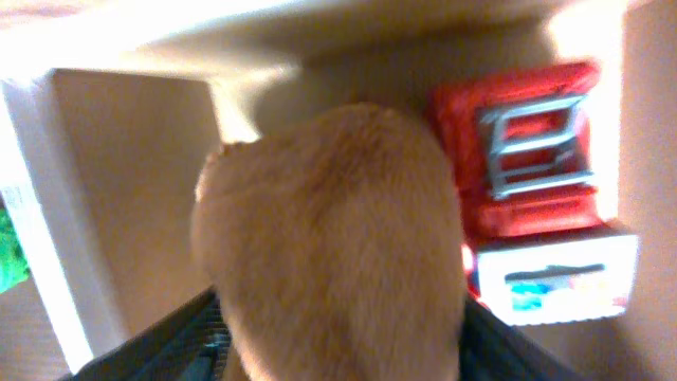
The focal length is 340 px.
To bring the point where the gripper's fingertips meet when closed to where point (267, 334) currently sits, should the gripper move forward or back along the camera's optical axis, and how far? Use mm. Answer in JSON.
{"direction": "back", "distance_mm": 23}

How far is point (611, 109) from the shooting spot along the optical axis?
0.145m

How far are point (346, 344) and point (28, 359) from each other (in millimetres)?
278

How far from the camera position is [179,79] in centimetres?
13.5

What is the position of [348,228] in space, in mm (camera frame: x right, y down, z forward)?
(3, 8, 74)

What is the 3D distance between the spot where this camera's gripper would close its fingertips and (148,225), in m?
0.064

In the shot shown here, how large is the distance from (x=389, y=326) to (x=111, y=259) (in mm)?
75

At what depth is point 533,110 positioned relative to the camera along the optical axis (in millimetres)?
92

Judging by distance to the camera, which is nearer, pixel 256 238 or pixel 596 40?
pixel 256 238

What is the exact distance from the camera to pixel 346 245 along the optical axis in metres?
0.073

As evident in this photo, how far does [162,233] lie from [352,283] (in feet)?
0.245

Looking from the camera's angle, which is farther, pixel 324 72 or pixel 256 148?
pixel 324 72

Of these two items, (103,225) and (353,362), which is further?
(103,225)

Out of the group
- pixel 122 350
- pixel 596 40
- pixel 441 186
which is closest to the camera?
pixel 122 350

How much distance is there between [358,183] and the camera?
77 millimetres

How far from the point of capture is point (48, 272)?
0.078 metres

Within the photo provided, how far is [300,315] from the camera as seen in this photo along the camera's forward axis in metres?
0.071

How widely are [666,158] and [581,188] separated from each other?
0.073 metres

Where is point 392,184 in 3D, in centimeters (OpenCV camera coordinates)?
(1.3, -0.1, 7.7)

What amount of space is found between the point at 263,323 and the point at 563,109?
93 millimetres

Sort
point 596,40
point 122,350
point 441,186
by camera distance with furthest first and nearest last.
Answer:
point 596,40 > point 441,186 > point 122,350

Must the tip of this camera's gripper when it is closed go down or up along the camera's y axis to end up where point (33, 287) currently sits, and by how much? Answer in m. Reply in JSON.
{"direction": "down", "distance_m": 0.027}

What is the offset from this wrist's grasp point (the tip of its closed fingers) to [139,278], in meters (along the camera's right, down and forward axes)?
(-0.058, -0.008, 0.006)

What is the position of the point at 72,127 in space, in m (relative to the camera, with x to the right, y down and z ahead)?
(-0.064, -0.015, 0.083)

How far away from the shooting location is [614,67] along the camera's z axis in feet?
0.460

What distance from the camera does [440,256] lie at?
7.4cm
